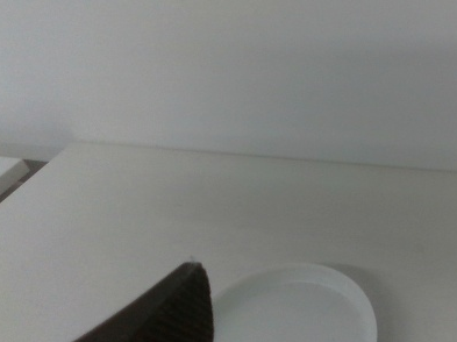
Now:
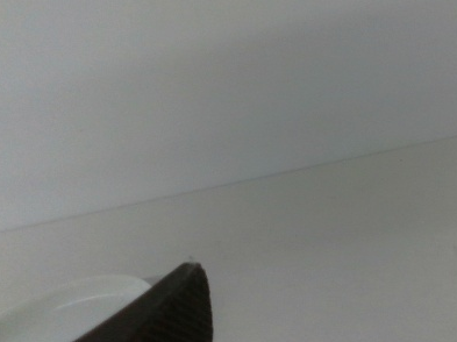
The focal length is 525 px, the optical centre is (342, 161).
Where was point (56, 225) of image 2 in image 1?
[276, 178]
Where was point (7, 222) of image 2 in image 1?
[231, 152]
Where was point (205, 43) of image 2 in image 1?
[447, 50]
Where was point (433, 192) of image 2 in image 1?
out of view
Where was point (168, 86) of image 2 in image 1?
[398, 80]
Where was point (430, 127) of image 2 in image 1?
out of view
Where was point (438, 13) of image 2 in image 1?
out of view
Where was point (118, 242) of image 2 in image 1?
[330, 221]
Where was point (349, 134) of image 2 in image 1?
out of view
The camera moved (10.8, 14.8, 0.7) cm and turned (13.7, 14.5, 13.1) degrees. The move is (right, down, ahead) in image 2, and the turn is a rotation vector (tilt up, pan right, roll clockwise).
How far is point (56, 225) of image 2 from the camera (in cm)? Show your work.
In image 1: (276, 178)
Lens distortion: small
Without the rotation = (276, 178) rotated by (-13.7, -14.5, -13.1) degrees = (150, 345)
Disparity in y = 345 − 225 = 120 px
Pixels from centre = 345 − 161 = 184 px
Depth = (focal length × move down − pixels from centre × move ahead) ÷ disparity = (525 × 14.8 − 184 × 0.7) ÷ 120 = (7770 − 128.8) ÷ 120 = 7641.2 ÷ 120 = 63.7 cm
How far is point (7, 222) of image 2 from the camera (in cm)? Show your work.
In image 1: (231, 152)
Lens distortion: small
Without the rotation = (231, 152) rotated by (-13.7, -14.5, -13.1) degrees = (92, 330)
Disparity in y = 330 − 222 = 108 px
Pixels from centre = 330 − 161 = 169 px
Depth = (focal length × move down − pixels from centre × move ahead) ÷ disparity = (525 × 14.8 − 169 × 0.7) ÷ 108 = (7770 − 118.3) ÷ 108 = 7651.7 ÷ 108 = 70.8 cm
